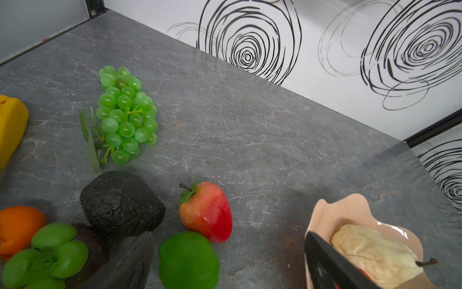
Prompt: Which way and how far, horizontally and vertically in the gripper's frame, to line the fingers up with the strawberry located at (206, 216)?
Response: Left 0.025 m, then down 0.060 m

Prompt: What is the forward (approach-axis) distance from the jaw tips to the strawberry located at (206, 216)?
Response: 0.070 m

